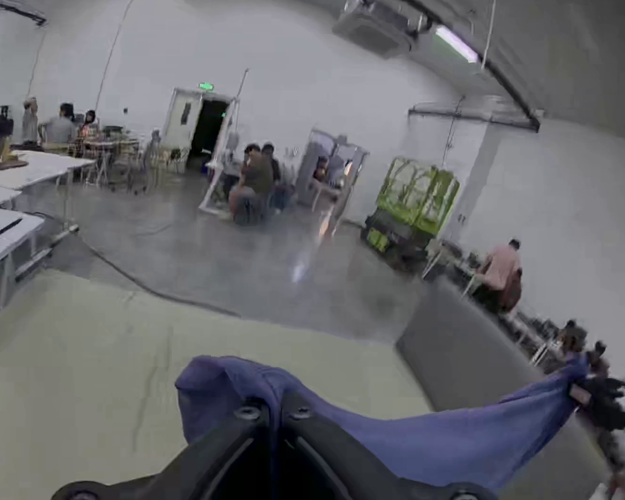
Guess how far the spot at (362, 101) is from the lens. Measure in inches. Approximately 257.7 inches
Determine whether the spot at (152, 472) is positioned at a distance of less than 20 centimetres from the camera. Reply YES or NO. NO
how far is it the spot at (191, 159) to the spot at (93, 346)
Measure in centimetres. Approximately 661.6 centimetres
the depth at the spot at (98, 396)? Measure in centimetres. Approximately 54.0 centimetres
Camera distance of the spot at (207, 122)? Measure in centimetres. Approximately 596.3 centimetres
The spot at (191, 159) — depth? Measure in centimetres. Approximately 624.3 centimetres
